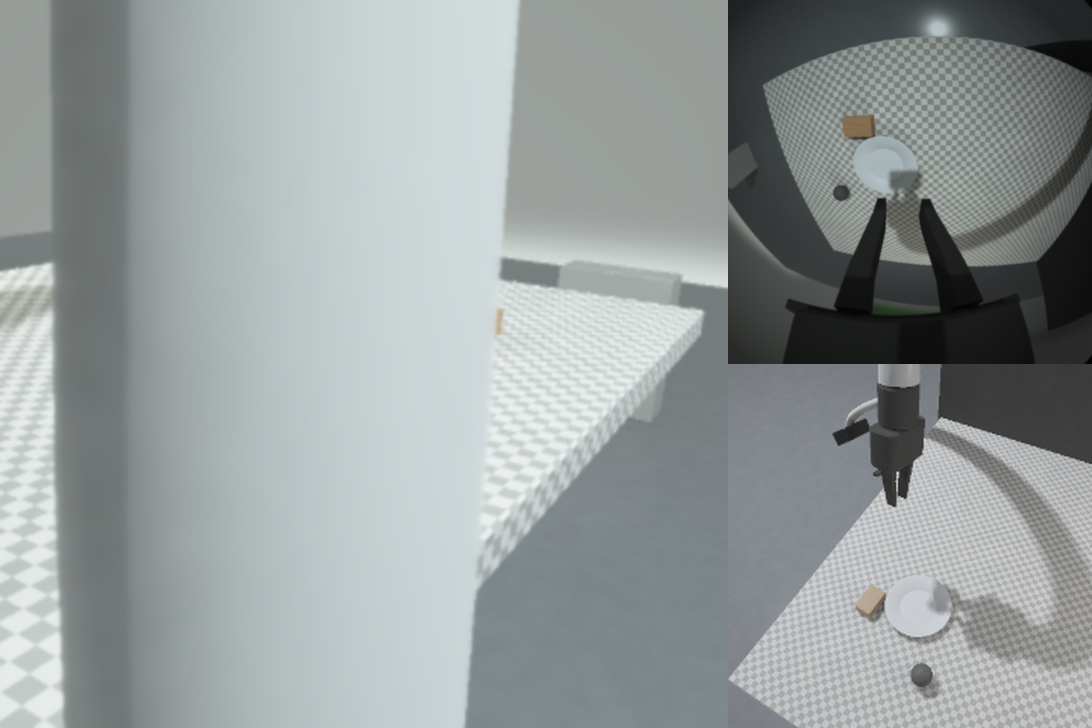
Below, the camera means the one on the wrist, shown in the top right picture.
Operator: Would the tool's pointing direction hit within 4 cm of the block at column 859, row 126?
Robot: no
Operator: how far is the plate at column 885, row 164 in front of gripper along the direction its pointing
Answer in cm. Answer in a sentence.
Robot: Along the tool axis, the plate at column 885, row 164 sits beyond the tool tip by 23.5 cm.
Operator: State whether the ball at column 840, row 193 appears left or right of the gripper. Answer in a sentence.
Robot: To line up with the ball at column 840, row 193, the gripper must shift left.
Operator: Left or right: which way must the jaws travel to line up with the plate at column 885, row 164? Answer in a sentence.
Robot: Compared with the jaws, the plate at column 885, row 164 is off to the left.
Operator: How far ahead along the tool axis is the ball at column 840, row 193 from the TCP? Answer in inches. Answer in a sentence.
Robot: Measured along the approach axis, the fingertips are short of the ball at column 840, row 193 by 9.2 in.
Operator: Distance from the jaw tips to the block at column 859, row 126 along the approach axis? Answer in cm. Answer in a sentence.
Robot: The remaining forward travel before the fingers are even with the block at column 859, row 126 is 21.8 cm.
